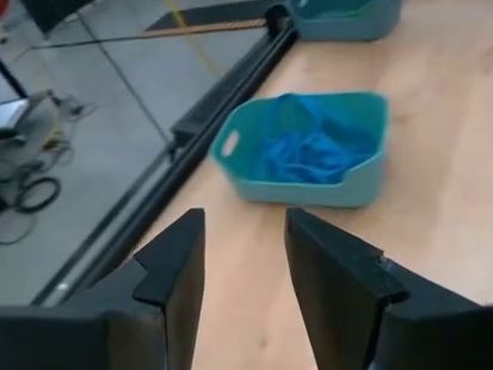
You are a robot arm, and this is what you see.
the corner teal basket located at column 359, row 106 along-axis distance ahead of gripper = 10.4 inches
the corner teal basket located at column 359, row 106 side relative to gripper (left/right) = right
